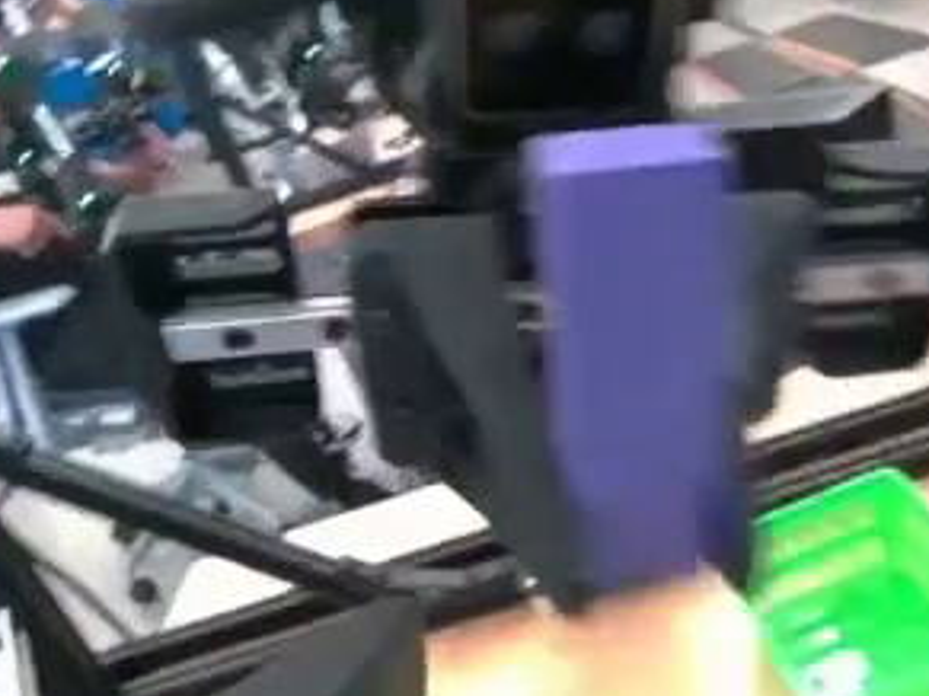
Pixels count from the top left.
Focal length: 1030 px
If a printed copy of the photo were rotated by 180 degrees twice, where would the green tray seen at (x=869, y=595) be, right or left?
A. right
B. left
A.
When the green tray seen at (x=869, y=595) is dragged toward the photo's centre, which side of it leads, left or right?
A. left
B. right
A.
